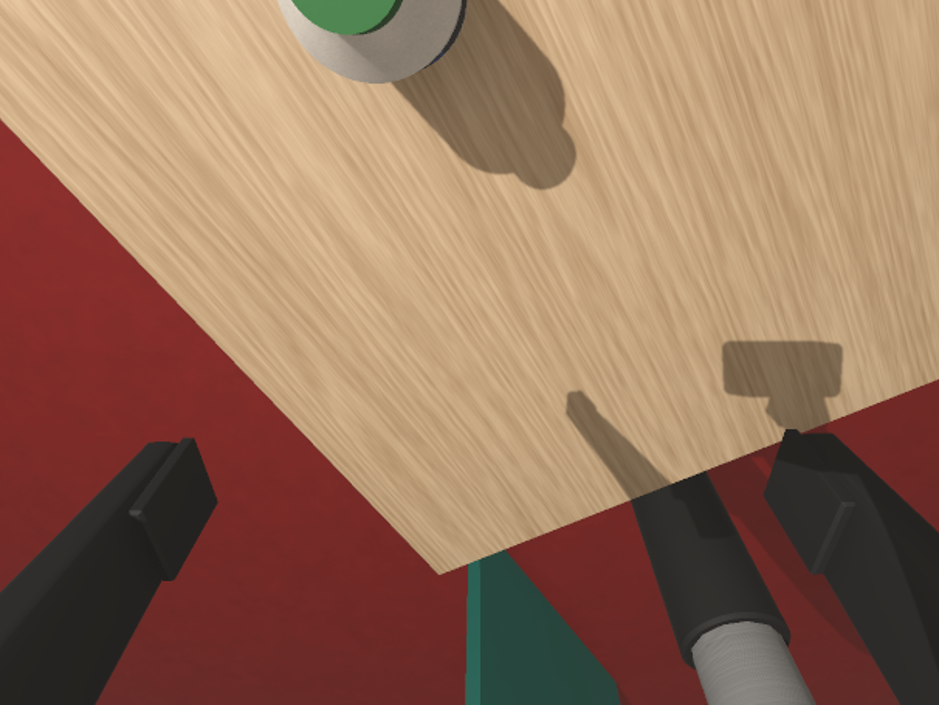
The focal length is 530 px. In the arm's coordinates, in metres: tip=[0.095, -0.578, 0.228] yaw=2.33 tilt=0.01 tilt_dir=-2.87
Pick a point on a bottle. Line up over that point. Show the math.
Bottle: at (369, 6)
Spot straight below the gripper: (482, 192)
Offset right in the image ~ -0.027 m
Offset up in the image ~ 0.077 m
Image right, in the arm's axes = (cos(yaw), sin(yaw)) = (cos(2.33), sin(2.33)) = (-0.688, 0.725)
Image up, in the arm's axes = (-sin(yaw), cos(yaw)) = (-0.725, -0.688)
Move = offset right * image right + offset up * image up = -0.027 * (-0.688, 0.725) + 0.077 * (-0.725, -0.688) = (-0.037, -0.073) m
New position = tip + move = (0.095, -0.578) + (-0.037, -0.073) = (0.058, -0.651) m
Distance to move = sqrt((-0.037)**2 + (-0.073)**2) = 0.082 m
Lined up before moving (within 0.02 m)? 0.082 >= 0.02, so no
